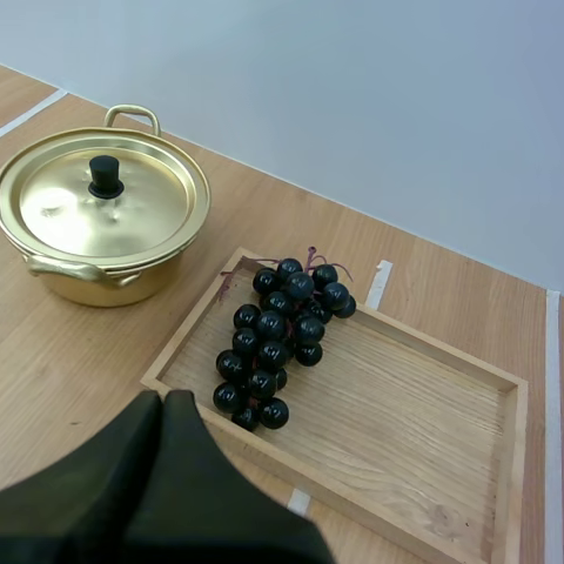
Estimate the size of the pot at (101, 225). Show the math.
True size ≈ 17.0 cm
Opposite edges: (57, 134), (162, 289)
Size in the image = √((162 - 57)² + (289 - 134)²) = 187 px
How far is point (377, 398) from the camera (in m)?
0.352
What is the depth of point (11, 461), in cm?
29.9
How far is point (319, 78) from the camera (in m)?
0.431
